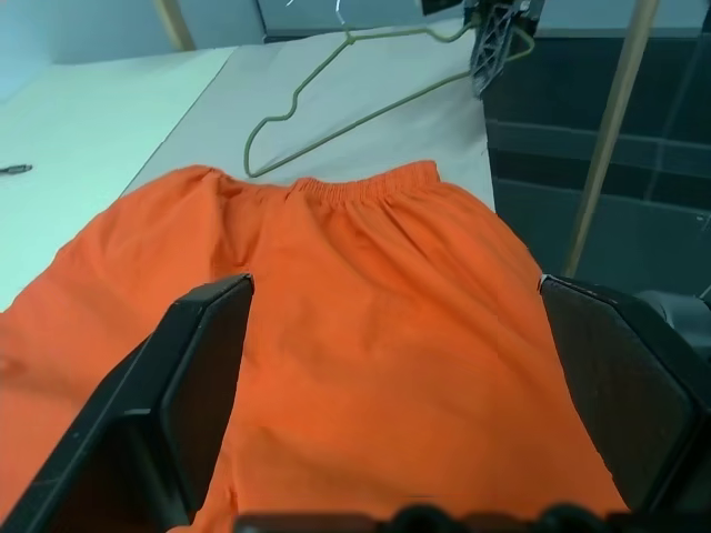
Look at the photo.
Relative to the camera, the shorts at (368, 310) is deeper than the spot at pixel (171, 341) by 229 mm.
Along the optical axis, the spot at pixel (390, 215) is offset behind the spot at pixel (484, 419) by 109 mm.
In this image, the spot at pixel (64, 66) is behind the spot at pixel (640, 456) by roughly 765 mm.
A string stretched from the spot at pixel (390, 215) to the shorts at (368, 310) would measure 90 mm.
The distance from the camera to the spot at pixel (30, 269) is 421 mm.
